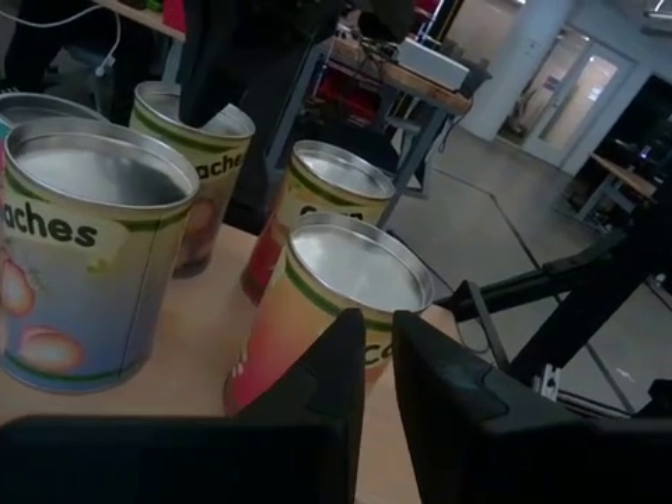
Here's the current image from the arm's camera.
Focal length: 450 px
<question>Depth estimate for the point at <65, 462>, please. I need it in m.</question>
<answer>0.03 m</answer>
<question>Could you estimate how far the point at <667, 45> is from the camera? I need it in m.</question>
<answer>4.73 m</answer>
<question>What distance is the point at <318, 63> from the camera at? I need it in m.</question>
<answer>1.80 m</answer>
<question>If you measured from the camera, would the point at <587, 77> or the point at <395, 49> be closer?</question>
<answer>the point at <395, 49></answer>
